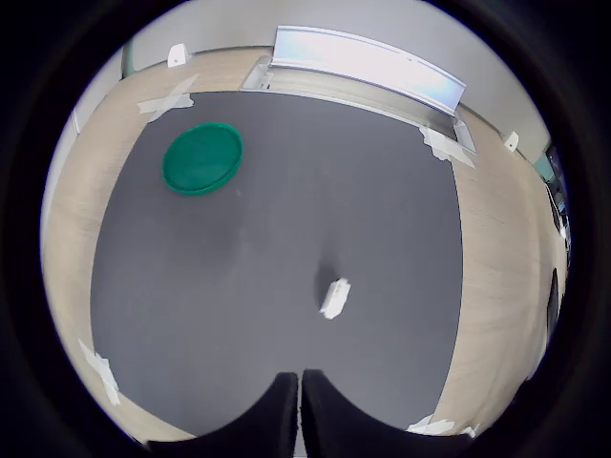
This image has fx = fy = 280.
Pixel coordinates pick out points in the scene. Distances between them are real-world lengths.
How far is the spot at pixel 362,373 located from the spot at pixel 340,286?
80 mm.

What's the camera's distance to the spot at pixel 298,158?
247 mm.

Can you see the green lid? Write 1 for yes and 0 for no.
1

